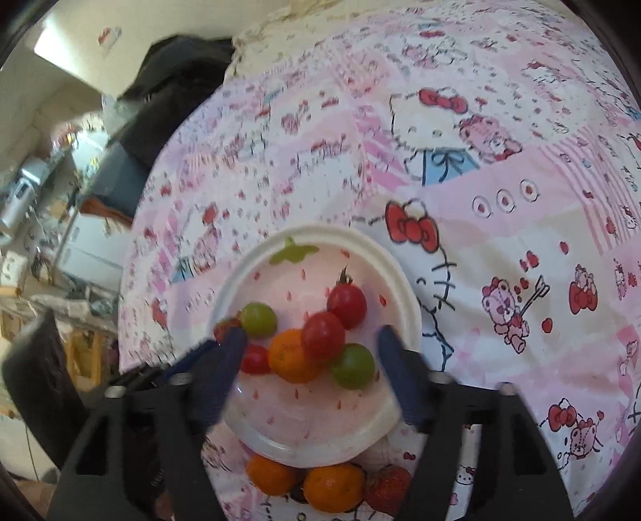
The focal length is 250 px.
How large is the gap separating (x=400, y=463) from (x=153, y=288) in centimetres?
36.5

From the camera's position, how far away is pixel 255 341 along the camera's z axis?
212 millimetres

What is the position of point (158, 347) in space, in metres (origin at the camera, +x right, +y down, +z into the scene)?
(-0.211, 0.112, 0.283)

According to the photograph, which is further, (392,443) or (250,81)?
(250,81)

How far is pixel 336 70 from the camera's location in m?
0.302

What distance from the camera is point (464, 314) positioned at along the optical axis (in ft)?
0.439

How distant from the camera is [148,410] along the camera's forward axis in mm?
60

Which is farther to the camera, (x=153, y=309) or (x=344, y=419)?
(x=153, y=309)

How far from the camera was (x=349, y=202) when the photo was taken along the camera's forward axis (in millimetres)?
201

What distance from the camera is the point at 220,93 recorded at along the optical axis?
51.1 centimetres

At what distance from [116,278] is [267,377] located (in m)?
2.579

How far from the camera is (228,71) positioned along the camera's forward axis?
630 mm

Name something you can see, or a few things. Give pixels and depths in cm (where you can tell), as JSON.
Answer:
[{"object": "strawberry", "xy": [387, 489]}, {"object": "orange", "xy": [291, 357], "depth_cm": 16.4}, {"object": "red tomato", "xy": [323, 336], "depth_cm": 15.0}, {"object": "plate", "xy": [401, 289], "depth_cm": 15.3}]

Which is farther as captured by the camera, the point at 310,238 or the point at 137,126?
the point at 137,126

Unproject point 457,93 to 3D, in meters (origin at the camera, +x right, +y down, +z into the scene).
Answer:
(0.151, -0.176, 0.172)

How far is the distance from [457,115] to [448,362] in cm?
21.0

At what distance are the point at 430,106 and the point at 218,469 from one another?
0.433 meters

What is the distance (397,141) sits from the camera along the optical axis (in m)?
0.199
